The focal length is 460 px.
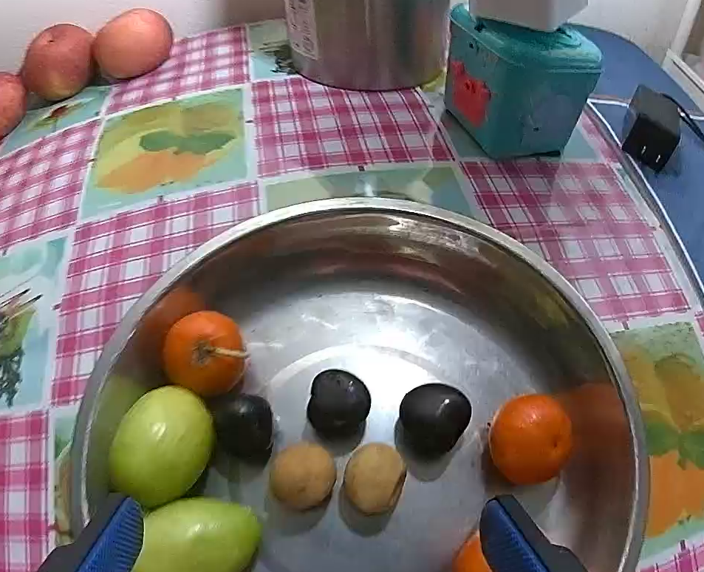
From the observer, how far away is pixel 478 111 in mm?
264

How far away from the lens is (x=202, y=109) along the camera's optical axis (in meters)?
0.31

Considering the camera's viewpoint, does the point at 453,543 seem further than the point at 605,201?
No

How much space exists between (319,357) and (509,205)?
145 millimetres

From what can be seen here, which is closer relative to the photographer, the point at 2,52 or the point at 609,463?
the point at 609,463

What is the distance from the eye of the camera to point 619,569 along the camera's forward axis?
0.12 meters

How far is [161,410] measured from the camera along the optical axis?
0.510 ft

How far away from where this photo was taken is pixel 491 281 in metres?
0.20

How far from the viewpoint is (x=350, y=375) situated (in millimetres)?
180

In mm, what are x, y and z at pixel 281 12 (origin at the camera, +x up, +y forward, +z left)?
(281, 397, 62)

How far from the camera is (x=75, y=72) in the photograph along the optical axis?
0.33 metres

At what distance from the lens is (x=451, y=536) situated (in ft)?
0.53

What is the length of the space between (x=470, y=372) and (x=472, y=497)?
0.06 meters

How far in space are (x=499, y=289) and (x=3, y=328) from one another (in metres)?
0.28

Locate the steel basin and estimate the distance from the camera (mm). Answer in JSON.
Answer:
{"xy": [624, 385], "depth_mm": 162}

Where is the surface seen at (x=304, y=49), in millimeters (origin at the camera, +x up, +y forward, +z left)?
(181, 310, 31)

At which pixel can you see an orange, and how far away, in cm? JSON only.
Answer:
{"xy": [202, 352], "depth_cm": 17.1}

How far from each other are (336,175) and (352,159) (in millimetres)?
18

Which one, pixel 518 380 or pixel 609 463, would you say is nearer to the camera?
pixel 609 463
